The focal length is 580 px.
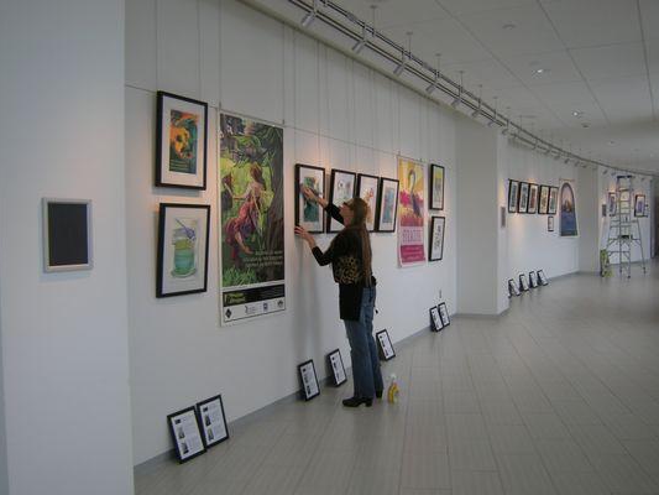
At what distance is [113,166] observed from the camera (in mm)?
3016

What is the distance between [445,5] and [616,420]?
422cm

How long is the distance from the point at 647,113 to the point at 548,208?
17.1 ft

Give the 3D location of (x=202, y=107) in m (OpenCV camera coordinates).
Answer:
(-0.99, -1.09, 4.48)

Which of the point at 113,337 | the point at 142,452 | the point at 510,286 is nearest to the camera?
the point at 113,337

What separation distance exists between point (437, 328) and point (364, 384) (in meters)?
4.24

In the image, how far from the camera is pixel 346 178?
22.2 feet

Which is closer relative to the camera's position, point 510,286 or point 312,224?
point 312,224

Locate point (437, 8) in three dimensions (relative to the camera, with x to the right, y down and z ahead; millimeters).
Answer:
(1072, -2386, 5735)

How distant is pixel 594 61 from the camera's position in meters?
7.98

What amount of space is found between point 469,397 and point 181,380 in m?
3.05

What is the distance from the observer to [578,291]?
15.3 m

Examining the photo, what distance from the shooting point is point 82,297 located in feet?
9.46

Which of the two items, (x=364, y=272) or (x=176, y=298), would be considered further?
(x=364, y=272)

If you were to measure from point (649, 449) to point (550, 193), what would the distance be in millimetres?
13910

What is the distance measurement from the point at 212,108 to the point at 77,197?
82.4 inches

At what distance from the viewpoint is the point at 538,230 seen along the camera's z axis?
16585 mm

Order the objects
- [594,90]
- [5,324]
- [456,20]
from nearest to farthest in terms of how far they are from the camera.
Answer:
[5,324]
[456,20]
[594,90]

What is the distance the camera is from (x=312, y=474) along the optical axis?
410 cm

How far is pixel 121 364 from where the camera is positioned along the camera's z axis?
310 centimetres

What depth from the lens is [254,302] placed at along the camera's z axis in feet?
17.0

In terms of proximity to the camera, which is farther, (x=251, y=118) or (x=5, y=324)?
(x=251, y=118)

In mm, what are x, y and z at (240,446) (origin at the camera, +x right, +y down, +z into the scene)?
(-718, 1600, 4636)
